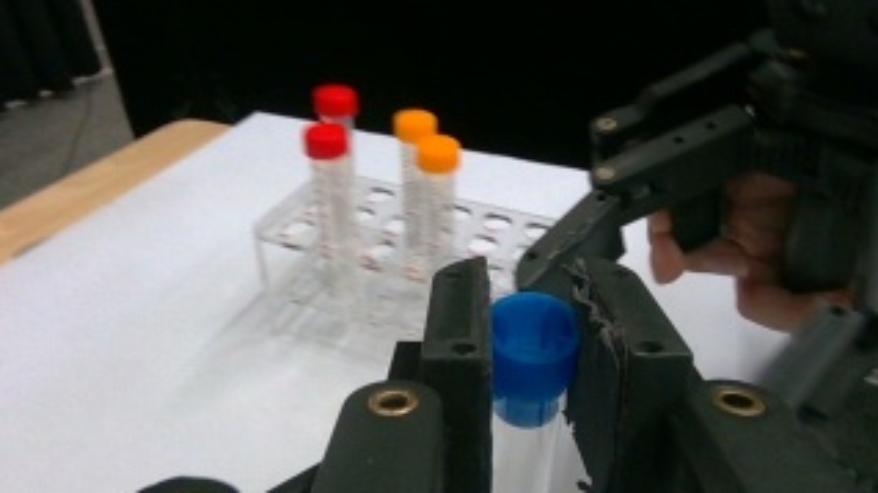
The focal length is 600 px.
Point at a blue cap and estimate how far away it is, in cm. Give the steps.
Pixel: (535, 323)
Opposite edges: (536, 293), (536, 425)
Apparent size = 425 - 293 = 132 px
Actual size ≈ 2.2 cm
Distance from the camera = focal length * actual size / apparent size = 600 * 2.2 / 132 = 10.0 cm
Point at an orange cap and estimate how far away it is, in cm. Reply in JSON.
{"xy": [439, 147], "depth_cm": 28.7}
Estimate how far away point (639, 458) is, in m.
0.078
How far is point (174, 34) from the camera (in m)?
1.311
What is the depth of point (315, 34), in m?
1.123
